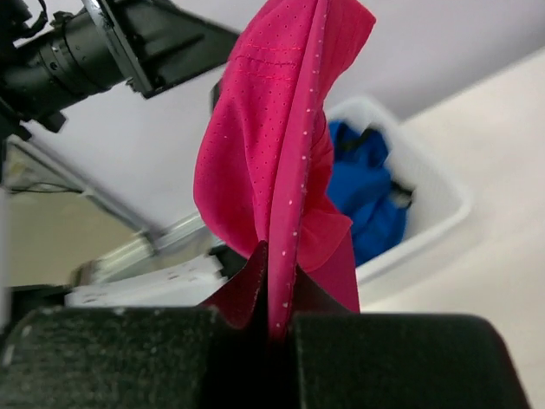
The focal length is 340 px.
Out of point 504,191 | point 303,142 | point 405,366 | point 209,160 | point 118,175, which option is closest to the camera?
point 405,366

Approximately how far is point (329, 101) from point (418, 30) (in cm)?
20.7

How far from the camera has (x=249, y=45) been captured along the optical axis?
0.426 feet

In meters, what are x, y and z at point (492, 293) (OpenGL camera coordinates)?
(0.299, -0.120, -0.448)

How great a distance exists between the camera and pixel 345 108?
2.179 feet

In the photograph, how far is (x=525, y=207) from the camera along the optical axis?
49.3 centimetres

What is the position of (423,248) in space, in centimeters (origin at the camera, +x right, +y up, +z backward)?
(23.6, -6.9, -52.4)

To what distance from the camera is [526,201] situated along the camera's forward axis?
1.630 feet

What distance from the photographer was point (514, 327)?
1.364 ft

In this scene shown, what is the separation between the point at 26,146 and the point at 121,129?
0.553ft

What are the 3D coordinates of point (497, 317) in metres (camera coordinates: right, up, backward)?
(0.294, -0.147, -0.430)

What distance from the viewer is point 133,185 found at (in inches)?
29.43

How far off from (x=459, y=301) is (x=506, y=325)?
0.06 m

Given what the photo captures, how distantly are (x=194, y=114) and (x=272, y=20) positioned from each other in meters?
0.57

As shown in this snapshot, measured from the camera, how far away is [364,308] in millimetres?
521

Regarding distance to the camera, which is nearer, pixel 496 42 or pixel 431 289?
pixel 431 289

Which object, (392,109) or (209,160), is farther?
(392,109)

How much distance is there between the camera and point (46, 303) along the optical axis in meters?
0.41

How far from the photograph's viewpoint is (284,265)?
9.4cm

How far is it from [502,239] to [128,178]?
2.293 feet

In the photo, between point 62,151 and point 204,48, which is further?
point 62,151

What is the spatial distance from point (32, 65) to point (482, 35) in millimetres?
764

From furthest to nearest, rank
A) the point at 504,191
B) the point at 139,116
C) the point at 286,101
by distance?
the point at 139,116
the point at 504,191
the point at 286,101
